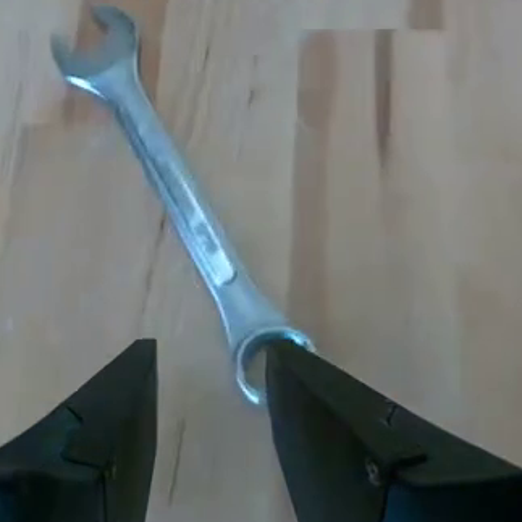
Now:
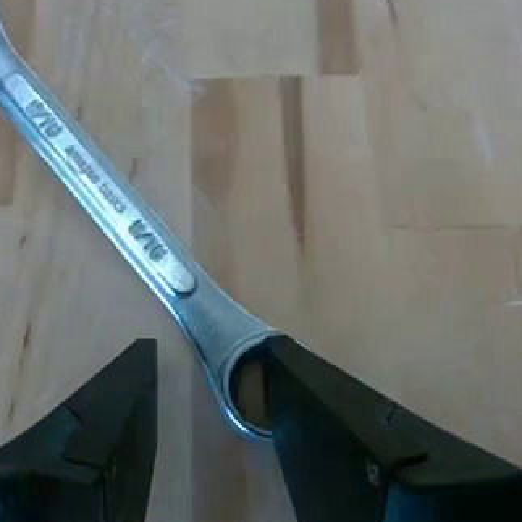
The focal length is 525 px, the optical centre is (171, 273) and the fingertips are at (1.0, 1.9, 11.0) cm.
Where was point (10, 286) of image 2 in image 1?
[139, 225]
